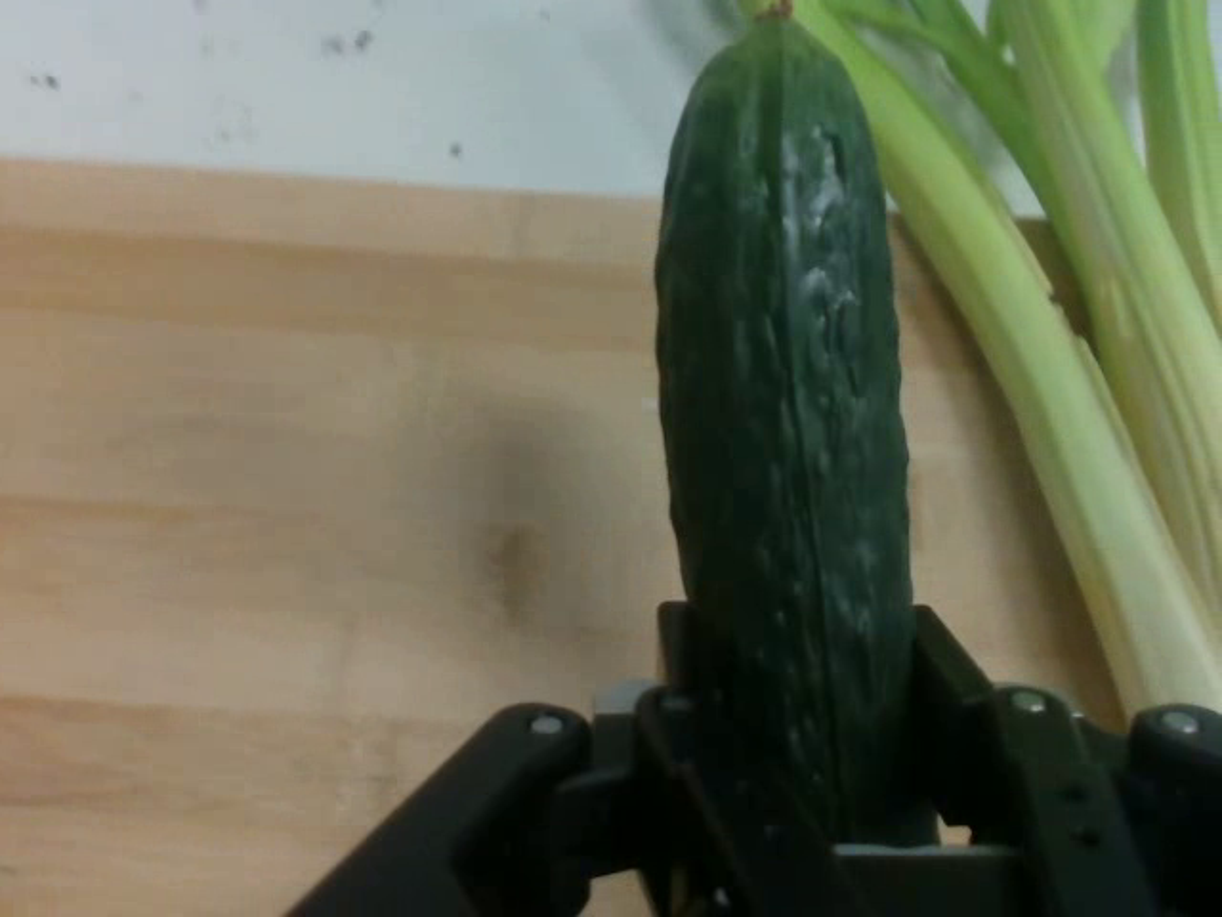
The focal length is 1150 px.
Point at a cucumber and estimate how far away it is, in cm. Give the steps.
Position in the image: (778, 325)
Edge pixels: (664, 443), (902, 425)
Size in the image = √((902 − 664)² + (443 − 425)²) = 239 px
Real size ≈ 3.1 cm
Depth = focal length × real size ÷ size in the image = 1150 × 3.1 ÷ 239 = 14.9 cm
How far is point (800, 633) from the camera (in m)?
0.143
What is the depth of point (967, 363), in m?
0.291
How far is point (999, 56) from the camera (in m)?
0.316
